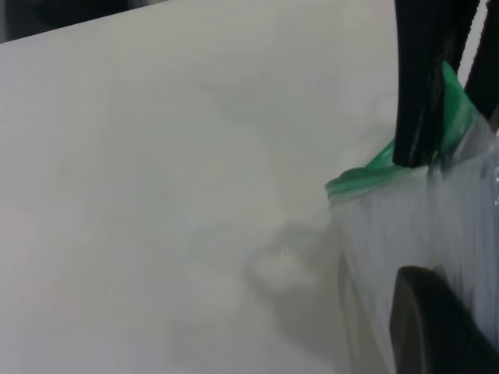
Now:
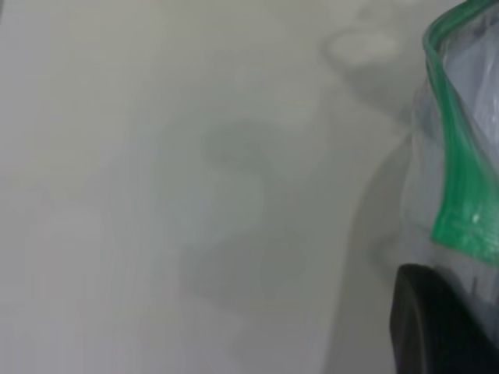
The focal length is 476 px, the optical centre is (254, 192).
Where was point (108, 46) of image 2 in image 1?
[36, 264]
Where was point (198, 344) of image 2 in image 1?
out of view
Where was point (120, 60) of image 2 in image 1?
[48, 280]
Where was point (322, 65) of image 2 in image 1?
[258, 268]
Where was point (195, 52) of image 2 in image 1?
[127, 263]
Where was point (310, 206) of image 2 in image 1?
out of view
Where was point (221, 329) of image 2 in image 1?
out of view
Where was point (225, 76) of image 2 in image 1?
[159, 289]
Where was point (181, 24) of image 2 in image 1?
[113, 232]
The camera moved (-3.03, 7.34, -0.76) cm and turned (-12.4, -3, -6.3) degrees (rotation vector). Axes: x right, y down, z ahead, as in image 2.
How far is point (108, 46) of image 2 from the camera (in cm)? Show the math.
Same point in image 1: (36, 264)
Lens distortion: small
Corrected for the turn = (36, 264) rotated by (12.4, 3, 6.3) degrees = (65, 138)
Parallax in y = 138 - 46 = 92 px
Pixels from centre = 138 - 192 = -54 px
Depth = (focal length * move down - pixels from centre * move ahead) / parallax = (476 * 7.34 - (-54) * (-0.76)) / 92 = (3493.84 - 41.04) / 92 = 3452.8 / 92 = 37.5 cm
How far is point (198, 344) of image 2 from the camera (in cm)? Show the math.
Same point in image 1: out of view, so can't triangulate
Estimated depth ~ 26.1 cm
